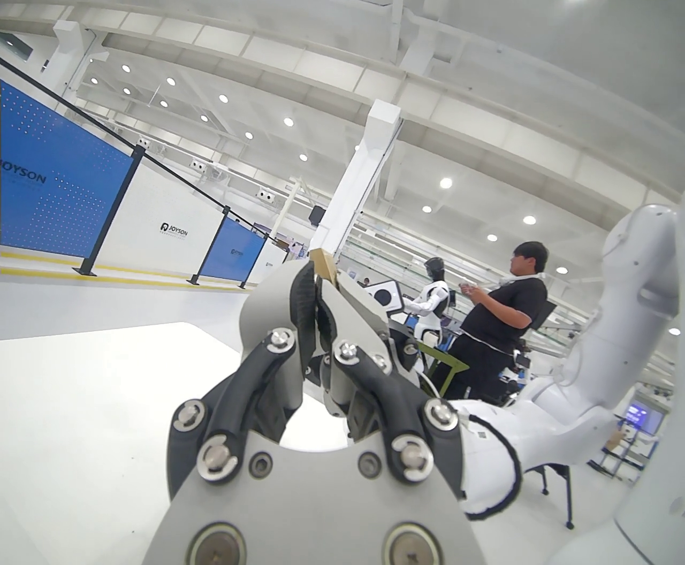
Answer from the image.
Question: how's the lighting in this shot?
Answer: bright, even indoor light

Question: please estimate depth for the spot at column 324, row 265
(Unit: m)
Answer: 0.15 m

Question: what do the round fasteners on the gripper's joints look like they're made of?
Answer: shiny metal

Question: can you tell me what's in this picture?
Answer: a robot gripper points into a big white indoor hall with blue and white barrier panels on the left, and a person in dark clothes standing near a humanoid robot on the right.

